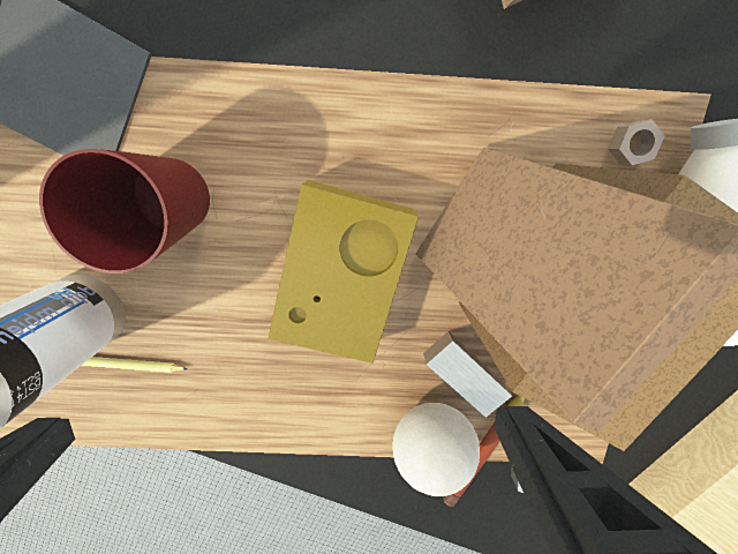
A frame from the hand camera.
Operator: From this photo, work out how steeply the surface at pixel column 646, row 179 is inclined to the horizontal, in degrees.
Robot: 90°
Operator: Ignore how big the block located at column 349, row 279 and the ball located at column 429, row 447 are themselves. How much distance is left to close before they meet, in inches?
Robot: 2.2 inches
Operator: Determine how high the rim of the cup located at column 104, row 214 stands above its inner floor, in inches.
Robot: 3.0 inches
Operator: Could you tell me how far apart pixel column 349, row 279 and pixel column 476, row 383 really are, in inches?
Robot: 5.3 inches
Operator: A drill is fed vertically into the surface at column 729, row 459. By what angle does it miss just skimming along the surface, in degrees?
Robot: 0°
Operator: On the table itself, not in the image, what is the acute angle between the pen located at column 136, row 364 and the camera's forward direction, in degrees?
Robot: 82°
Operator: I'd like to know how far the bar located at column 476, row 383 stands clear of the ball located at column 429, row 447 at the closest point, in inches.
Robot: 0.4 inches
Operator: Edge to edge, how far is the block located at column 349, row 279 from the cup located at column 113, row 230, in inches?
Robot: 2.4 inches
